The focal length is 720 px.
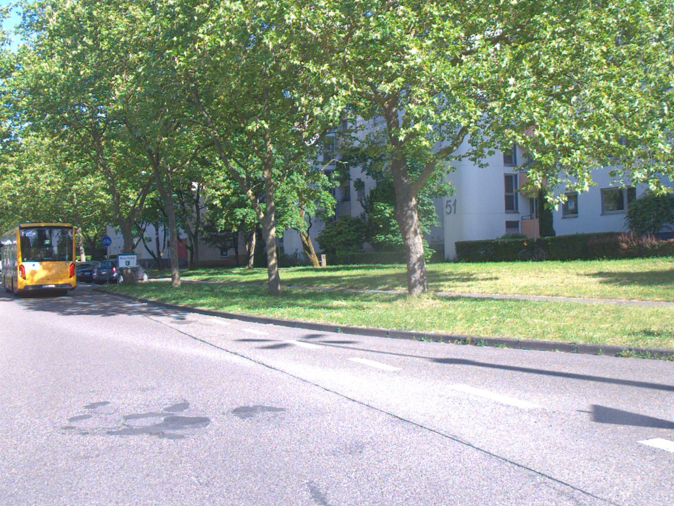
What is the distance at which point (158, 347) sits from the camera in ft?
42.4

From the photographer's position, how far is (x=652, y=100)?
18649 millimetres

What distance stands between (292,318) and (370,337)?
3.63 m

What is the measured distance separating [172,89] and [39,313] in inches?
314

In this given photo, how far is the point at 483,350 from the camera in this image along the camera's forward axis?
11.7 meters

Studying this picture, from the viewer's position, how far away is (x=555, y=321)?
13.9 meters

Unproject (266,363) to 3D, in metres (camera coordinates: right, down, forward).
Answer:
(-1.05, 1.56, 10.60)

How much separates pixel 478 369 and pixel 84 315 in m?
14.6

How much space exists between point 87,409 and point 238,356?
4102 millimetres

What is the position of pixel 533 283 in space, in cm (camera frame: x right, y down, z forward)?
(657, 99, 2436)

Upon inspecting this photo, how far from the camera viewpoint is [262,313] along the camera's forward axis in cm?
1834

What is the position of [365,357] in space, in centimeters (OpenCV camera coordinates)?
(43, 153, 1108)

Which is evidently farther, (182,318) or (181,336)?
(182,318)

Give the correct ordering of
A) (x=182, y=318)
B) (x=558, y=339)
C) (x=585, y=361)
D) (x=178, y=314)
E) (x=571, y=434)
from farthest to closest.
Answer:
(x=178, y=314) > (x=182, y=318) > (x=558, y=339) > (x=585, y=361) > (x=571, y=434)

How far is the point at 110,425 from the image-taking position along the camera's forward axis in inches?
268

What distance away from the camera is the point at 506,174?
4460 centimetres

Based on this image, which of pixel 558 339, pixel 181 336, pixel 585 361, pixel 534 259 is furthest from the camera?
pixel 534 259

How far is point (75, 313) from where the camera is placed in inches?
880

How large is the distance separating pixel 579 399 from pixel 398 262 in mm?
33753

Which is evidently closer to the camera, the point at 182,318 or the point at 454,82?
the point at 454,82

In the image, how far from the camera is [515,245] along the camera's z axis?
1525 inches

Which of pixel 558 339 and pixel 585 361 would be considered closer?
pixel 585 361

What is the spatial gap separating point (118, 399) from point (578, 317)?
32.8ft
